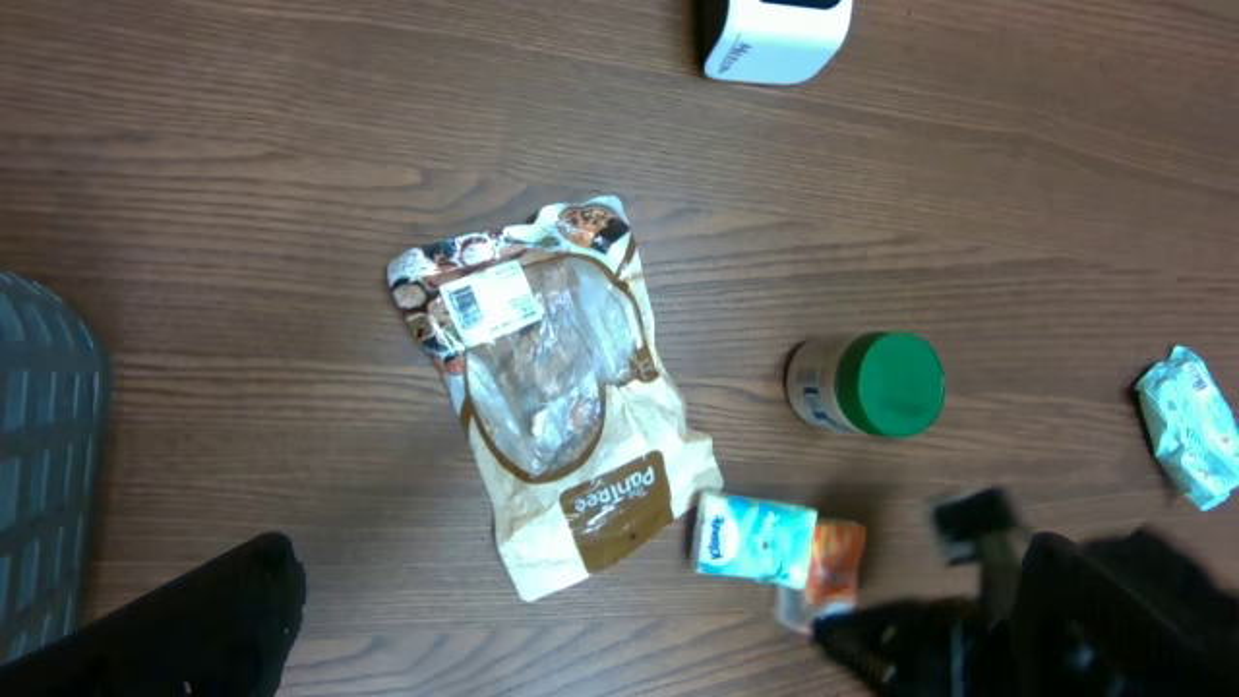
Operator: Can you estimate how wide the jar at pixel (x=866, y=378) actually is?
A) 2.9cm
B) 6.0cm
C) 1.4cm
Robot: B
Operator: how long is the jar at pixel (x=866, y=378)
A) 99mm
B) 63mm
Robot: A
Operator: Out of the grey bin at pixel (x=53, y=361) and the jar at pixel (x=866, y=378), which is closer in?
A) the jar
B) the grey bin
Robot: B
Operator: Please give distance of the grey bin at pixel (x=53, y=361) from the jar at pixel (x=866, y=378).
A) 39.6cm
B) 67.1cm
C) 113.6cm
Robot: A
